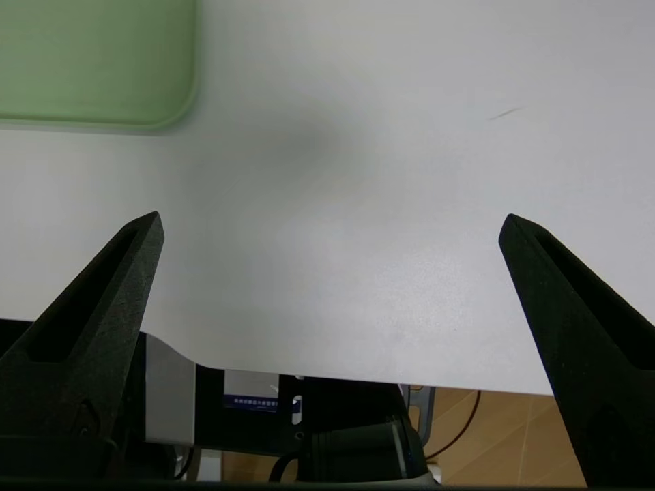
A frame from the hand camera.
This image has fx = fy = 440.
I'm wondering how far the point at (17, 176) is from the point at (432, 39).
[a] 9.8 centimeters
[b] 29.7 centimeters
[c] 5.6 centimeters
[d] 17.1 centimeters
b
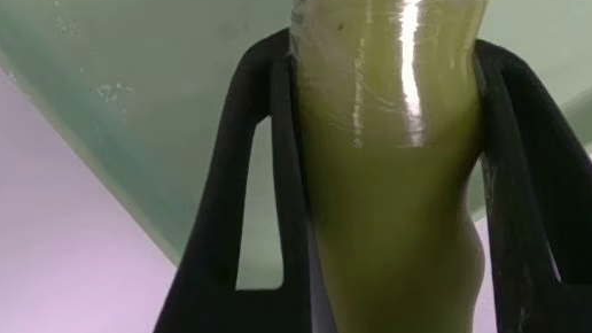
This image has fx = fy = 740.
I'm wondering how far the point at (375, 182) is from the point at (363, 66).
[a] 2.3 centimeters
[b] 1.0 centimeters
a
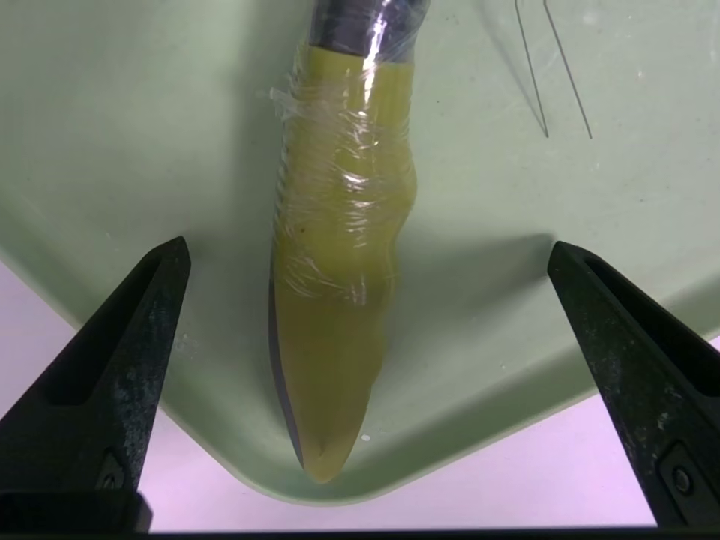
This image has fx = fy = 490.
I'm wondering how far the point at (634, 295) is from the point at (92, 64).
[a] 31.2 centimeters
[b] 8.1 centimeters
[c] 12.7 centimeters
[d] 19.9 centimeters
c
